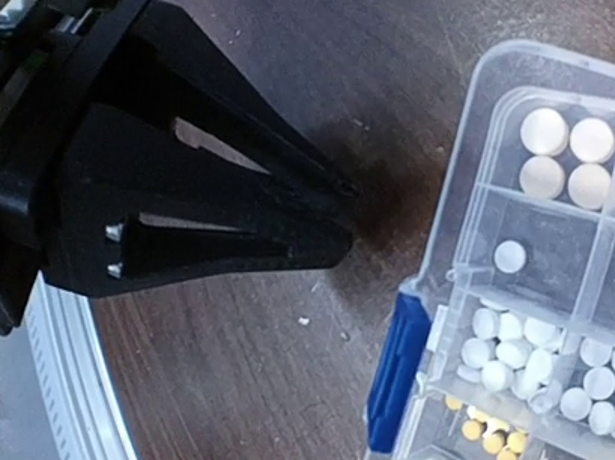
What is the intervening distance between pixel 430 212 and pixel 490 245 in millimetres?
26

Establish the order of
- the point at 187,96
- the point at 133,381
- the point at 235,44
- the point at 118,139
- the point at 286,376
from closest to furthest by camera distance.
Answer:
the point at 118,139
the point at 187,96
the point at 286,376
the point at 235,44
the point at 133,381

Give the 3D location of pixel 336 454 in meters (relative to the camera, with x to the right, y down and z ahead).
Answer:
(0.008, 0.075, 0.160)

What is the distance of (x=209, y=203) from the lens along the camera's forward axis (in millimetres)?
112

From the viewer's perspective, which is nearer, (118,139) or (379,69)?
(118,139)

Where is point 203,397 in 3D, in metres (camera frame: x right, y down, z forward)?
(-0.047, 0.073, 0.213)

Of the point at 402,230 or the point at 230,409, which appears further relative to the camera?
the point at 230,409

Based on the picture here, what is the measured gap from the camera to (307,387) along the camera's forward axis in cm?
17.2

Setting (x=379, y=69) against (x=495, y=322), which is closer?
(x=495, y=322)

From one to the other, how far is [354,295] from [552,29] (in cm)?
10.1

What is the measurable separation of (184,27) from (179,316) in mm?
141

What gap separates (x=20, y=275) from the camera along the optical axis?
4.45 inches

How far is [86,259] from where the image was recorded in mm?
126

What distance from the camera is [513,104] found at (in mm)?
119

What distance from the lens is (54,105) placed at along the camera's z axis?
0.327 feet

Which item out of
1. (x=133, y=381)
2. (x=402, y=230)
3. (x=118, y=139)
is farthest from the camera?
(x=133, y=381)

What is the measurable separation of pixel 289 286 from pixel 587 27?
12.8 centimetres

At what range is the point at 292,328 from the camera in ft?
0.59

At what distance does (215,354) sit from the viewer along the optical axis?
0.685 ft

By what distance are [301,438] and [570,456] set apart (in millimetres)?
96

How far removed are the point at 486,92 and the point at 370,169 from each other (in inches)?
1.94

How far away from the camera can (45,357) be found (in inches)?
14.26

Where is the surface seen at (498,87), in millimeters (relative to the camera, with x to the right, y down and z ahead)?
(48, -37, 120)
